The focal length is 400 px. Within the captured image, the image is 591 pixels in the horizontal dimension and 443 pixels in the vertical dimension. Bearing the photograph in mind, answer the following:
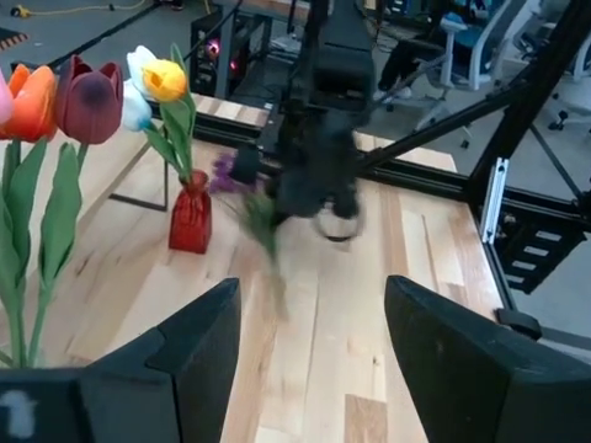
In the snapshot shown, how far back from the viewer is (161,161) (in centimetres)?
69.6

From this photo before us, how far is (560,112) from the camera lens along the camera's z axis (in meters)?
3.753

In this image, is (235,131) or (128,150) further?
(235,131)

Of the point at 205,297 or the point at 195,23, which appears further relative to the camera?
the point at 195,23

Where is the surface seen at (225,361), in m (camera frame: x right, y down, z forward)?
(-0.015, 0.030, 0.085)

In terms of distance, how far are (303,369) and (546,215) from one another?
609mm

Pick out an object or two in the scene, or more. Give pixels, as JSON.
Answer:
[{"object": "purple sprig", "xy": [222, 179]}]

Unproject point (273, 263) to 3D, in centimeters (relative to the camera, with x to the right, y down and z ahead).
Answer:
(-3.1, 6.1, 56.8)

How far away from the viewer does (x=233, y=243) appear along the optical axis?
0.582m

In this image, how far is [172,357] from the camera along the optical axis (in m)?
0.063

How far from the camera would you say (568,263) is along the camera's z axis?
2.216m

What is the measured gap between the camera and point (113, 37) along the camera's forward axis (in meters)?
3.215

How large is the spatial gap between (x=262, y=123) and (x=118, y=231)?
0.431 m

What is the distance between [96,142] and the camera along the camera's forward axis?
22.8 centimetres

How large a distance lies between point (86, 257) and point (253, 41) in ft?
8.996

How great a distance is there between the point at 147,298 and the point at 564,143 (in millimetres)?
4014

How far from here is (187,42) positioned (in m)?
3.428

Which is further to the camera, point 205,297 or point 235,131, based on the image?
point 235,131
